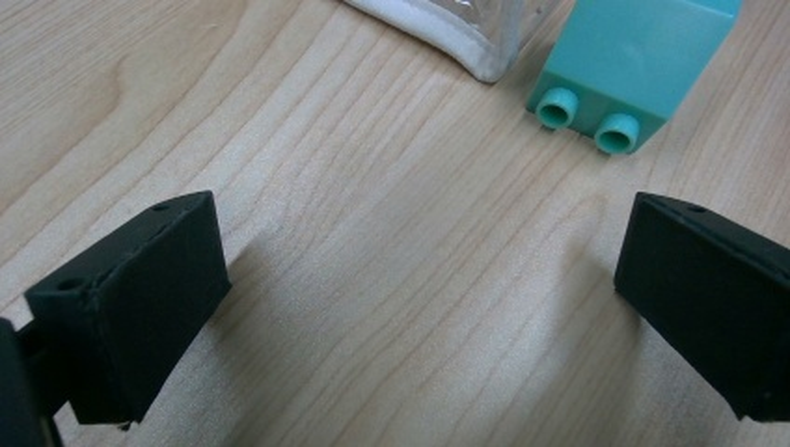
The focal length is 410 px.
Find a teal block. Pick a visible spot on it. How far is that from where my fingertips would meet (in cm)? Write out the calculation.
Where the fingertips would meet: pixel (413, 206), depth ≈ 10.8 cm
Teal block: pixel (632, 64), depth ≈ 9.3 cm
Ahead = object depth - fingertip depth = 9.3 - 10.8 = -1.5 cm
Right of the fingertips ≈ 5.0 cm
Down from the fingertips ≈ -3.2 cm
Distance = √(ahead² + right² + down²) = √((-1.5)² + 5.0² + (-3.2)²) = 6.1 cm
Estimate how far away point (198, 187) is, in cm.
10.3
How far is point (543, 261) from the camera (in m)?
0.098
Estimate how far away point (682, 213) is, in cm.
6.9
